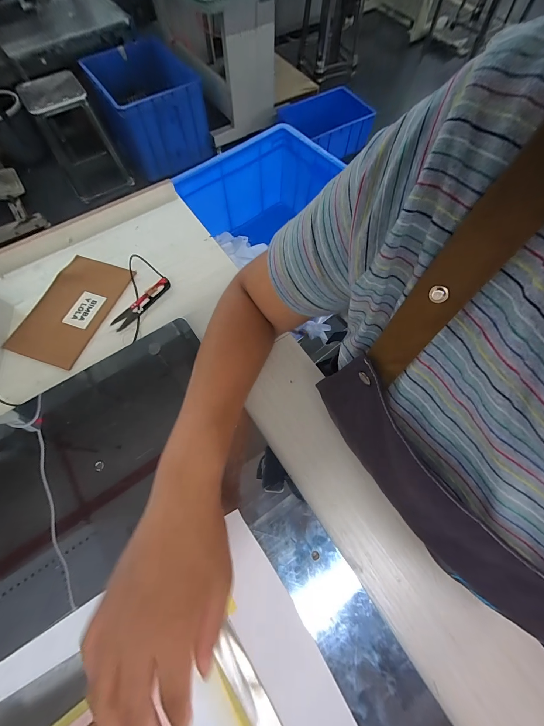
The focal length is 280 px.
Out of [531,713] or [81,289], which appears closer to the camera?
[531,713]

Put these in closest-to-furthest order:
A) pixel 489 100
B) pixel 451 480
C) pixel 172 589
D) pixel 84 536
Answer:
pixel 489 100 < pixel 172 589 < pixel 451 480 < pixel 84 536

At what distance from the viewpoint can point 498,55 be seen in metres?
0.128

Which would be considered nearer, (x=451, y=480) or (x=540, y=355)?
(x=540, y=355)

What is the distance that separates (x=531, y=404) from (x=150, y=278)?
0.470m

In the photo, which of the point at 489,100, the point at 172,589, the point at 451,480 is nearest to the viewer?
the point at 489,100

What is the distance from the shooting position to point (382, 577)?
0.288 m

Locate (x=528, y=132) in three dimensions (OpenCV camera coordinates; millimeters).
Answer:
(116, -104, 128)

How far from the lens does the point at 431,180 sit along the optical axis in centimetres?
15.3

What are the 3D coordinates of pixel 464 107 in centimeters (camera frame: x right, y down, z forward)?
(9.2, -12.2, 13.6)

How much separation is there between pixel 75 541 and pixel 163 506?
255.2 cm

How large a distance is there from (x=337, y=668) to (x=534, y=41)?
1.431 feet

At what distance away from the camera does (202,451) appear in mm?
233

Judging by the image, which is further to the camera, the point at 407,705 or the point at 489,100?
the point at 407,705

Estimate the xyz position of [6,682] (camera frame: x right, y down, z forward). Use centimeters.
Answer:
(-23.4, 28.1, 25.0)

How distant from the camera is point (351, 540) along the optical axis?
1.006 ft

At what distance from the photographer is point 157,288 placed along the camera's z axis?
435mm

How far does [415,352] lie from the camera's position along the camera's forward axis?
0.196 metres

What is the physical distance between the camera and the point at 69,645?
0.260 m

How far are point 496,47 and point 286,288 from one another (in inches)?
7.07

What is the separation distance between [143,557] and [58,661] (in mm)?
186

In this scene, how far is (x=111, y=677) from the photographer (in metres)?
0.180

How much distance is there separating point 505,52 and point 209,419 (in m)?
0.272
